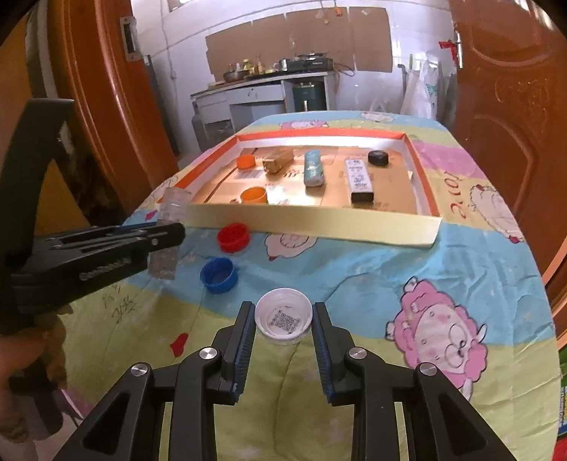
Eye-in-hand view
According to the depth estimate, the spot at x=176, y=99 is 92 inches from the camera.
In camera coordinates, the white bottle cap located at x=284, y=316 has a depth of 5 inches.
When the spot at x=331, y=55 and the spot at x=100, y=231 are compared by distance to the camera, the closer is the spot at x=100, y=231.
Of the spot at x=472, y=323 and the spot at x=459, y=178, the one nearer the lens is the spot at x=472, y=323.
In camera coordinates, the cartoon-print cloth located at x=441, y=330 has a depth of 5 inches.
